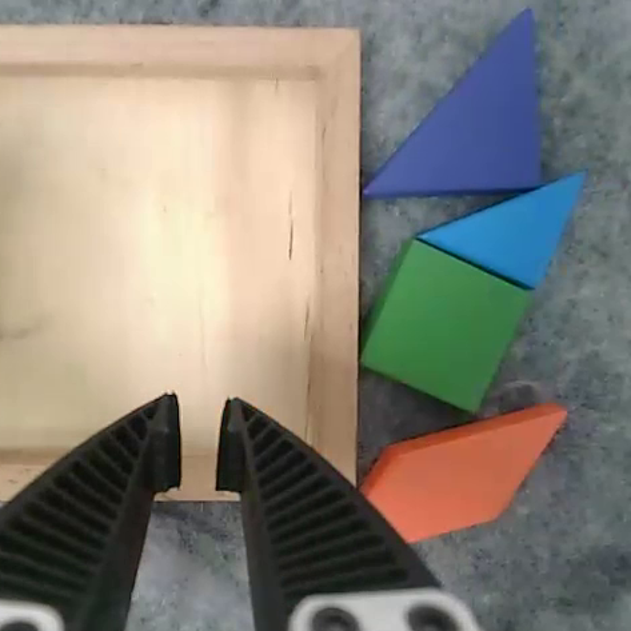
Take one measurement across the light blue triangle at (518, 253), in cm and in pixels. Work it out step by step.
Actual span ≈ 2.4 cm
Opposite edges: (499, 203), (532, 288)
Apparent span = sqrt((532 - 499)^2 + (288 - 203)^2) = 91 px
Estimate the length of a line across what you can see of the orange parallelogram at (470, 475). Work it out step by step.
Actual span ≈ 2.6 cm
Opposite edges: (457, 427), (483, 522)
Apparent span = sqrt((483 - 457)^2 + (522 - 427)^2) = 98 px
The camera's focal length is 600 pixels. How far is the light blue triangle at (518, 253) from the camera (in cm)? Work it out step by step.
Distance = focal length * actual span / apparent span = 600 * 2.4 / 91 = 15.8 cm
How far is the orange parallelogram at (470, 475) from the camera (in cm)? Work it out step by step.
Distance = focal length * actual span / apparent span = 600 * 2.6 / 98 = 15.9 cm
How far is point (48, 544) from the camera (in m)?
0.086
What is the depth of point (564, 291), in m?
0.170
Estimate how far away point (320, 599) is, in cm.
7.6
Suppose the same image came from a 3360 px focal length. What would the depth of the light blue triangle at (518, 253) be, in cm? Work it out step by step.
Distance = focal length * actual span / apparent span = 3360 * 2.4 / 91 = 88.6 cm
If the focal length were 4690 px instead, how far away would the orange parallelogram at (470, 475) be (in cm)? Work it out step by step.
Distance = focal length * actual span / apparent span = 4690 * 2.6 / 98 = 124.4 cm
